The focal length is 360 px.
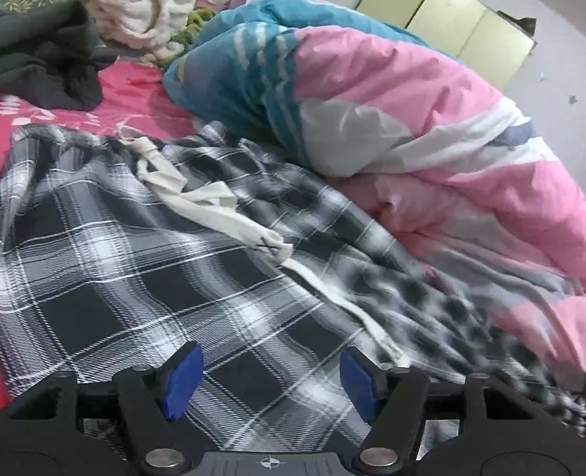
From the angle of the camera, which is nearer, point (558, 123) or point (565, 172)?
point (565, 172)

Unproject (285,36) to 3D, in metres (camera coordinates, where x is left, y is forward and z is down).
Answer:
(0.005, 0.340, -0.214)

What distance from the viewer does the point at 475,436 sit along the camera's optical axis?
2.38 inches

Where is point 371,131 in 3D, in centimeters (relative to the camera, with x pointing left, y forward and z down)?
(-9.2, 40.6, -12.5)

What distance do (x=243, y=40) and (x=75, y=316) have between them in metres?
0.335

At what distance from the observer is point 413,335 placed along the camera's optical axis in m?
0.273

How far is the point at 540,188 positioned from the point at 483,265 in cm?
14.0

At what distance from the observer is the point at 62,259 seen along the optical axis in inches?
5.36

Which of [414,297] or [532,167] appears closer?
[414,297]

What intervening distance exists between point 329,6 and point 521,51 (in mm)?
1841

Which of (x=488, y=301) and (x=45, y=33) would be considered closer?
(x=45, y=33)

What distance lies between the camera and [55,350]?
0.351ft

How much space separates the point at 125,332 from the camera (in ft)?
0.430

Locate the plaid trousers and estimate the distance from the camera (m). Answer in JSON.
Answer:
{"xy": [135, 260], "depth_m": 0.166}

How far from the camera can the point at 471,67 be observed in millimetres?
1774

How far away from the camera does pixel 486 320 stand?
427 mm

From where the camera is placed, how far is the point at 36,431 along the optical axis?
0.054 m

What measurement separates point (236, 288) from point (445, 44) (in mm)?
2165
